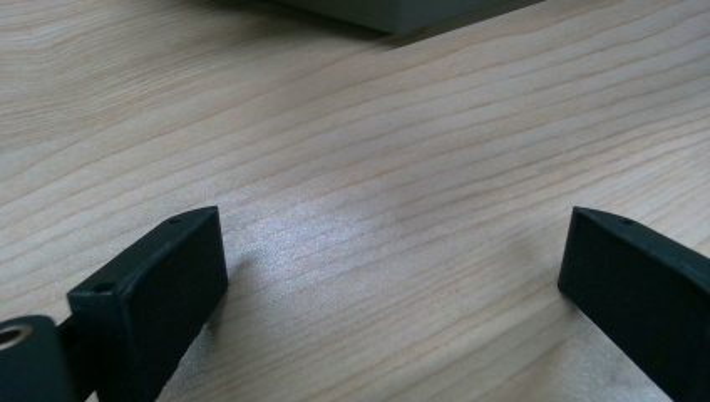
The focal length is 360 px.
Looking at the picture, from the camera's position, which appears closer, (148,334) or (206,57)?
(148,334)

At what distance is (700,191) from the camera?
115mm

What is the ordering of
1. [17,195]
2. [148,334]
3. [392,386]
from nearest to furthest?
1. [148,334]
2. [392,386]
3. [17,195]

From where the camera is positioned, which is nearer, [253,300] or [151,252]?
[151,252]

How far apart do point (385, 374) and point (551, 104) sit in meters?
0.111

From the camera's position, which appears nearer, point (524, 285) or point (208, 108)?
point (524, 285)

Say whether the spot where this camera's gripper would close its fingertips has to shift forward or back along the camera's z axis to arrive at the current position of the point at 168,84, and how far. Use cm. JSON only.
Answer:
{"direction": "forward", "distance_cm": 2.6}

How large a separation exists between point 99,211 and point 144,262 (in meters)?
0.068

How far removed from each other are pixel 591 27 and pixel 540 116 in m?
0.060

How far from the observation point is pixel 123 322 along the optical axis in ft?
0.185

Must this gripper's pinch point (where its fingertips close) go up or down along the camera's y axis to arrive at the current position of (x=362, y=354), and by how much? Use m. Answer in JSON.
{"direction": "down", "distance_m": 0.032}

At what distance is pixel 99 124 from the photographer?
131 millimetres

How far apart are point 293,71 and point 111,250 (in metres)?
0.089

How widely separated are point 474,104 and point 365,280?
78mm

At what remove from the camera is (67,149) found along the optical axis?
12.5cm

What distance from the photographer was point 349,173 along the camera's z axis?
0.394ft

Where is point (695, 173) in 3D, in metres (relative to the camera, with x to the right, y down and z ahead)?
(0.112, -0.009, 0.119)

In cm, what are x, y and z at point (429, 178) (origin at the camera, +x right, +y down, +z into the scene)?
(2.4, -0.8, 11.9)

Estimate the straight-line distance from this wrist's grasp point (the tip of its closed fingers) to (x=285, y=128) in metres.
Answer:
0.051

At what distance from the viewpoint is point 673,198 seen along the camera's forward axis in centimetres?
11.4

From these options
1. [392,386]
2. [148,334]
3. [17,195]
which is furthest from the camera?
[17,195]

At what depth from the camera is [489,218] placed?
0.364ft

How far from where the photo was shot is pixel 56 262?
4.13 inches

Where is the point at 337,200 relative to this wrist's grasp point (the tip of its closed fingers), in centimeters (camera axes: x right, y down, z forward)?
(-1.5, -0.8, 0.1)

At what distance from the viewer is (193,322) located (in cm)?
7.4

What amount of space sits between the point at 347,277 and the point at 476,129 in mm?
70

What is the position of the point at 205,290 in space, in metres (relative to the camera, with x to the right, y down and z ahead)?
(-0.032, 0.019, 0.078)
